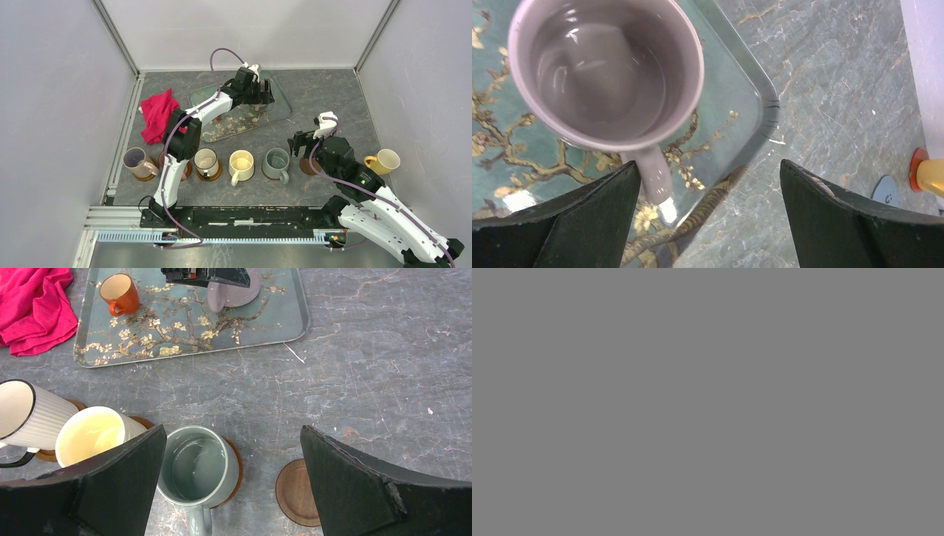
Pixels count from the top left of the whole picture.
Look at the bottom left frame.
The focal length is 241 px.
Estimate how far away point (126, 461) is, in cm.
9.6
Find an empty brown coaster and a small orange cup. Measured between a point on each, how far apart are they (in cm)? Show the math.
Empty brown coaster: pixel (295, 490), depth ~ 33.6 cm
Small orange cup: pixel (120, 293), depth ~ 43.5 cm
Gap in the image plane ~ 43.6 cm
Depth gap = 43.5 - 33.6 = 9.9 cm
Distance = sqrt(gap in the image plane**2 + depth gap**2) = sqrt(43.6**2 + 9.9**2) = 44.7 cm
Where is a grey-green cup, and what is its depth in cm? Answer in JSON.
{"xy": [198, 469], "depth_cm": 36.0}
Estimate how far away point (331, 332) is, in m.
0.426
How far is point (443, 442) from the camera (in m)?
0.342
